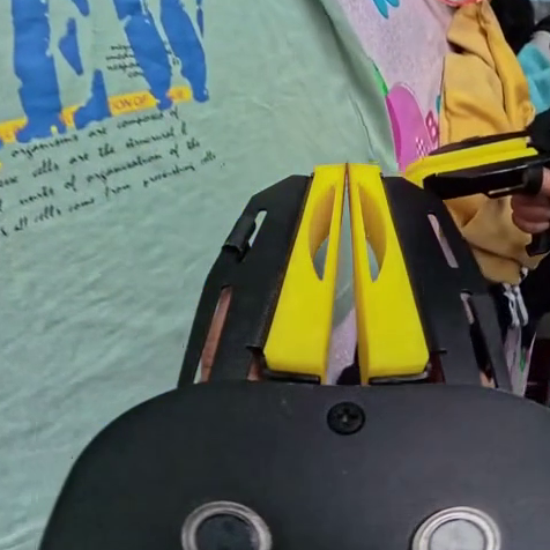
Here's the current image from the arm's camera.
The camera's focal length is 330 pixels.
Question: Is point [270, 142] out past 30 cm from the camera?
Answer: Nope

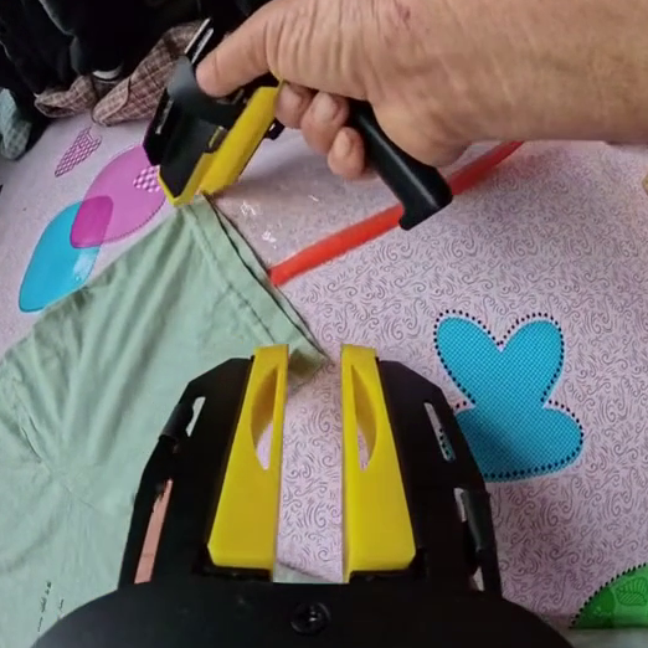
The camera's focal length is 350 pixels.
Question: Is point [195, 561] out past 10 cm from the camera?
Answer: Nope

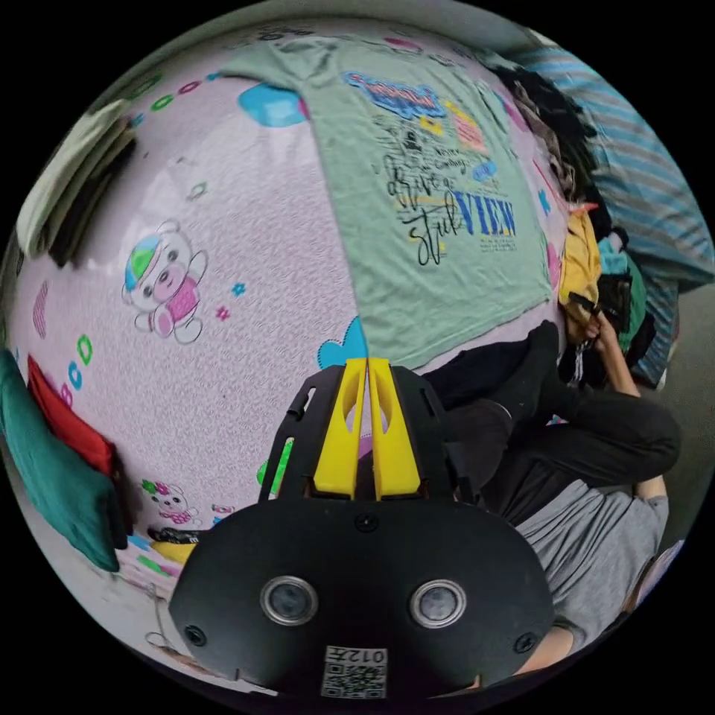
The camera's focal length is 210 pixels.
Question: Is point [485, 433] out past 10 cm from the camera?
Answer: Yep

